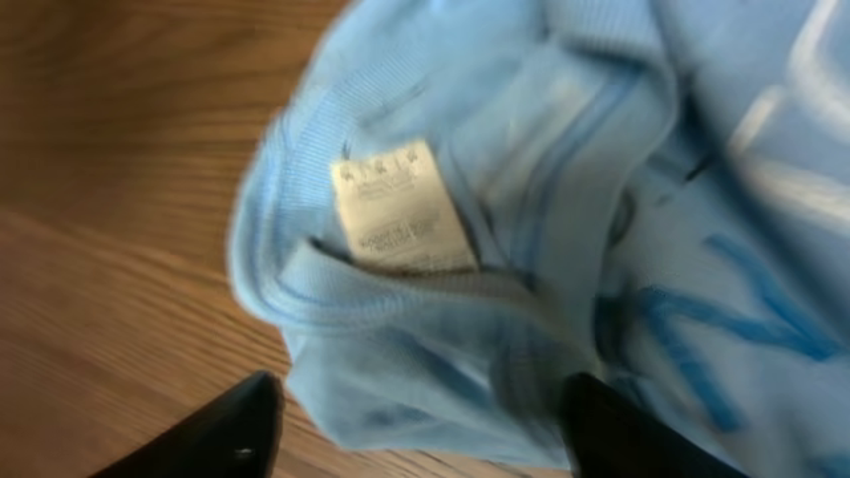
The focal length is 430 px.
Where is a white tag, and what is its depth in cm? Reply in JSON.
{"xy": [403, 227], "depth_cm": 16.2}
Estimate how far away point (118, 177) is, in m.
0.233
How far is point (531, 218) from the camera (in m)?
0.153
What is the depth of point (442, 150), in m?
0.165
